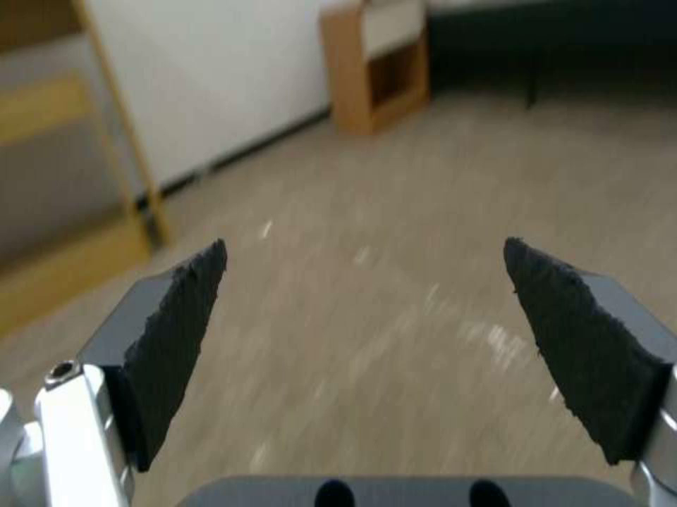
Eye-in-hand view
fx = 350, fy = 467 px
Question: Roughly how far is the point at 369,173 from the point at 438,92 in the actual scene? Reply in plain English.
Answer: Between the point at 369,173 and the point at 438,92, the distance is 0.87 meters.

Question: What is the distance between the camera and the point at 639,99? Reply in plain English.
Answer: Measured from the camera, the point at 639,99 is 1.28 meters away.

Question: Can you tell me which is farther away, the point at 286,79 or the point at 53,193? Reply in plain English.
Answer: Of the point at 286,79 and the point at 53,193, the more remote from the camera is the point at 286,79.

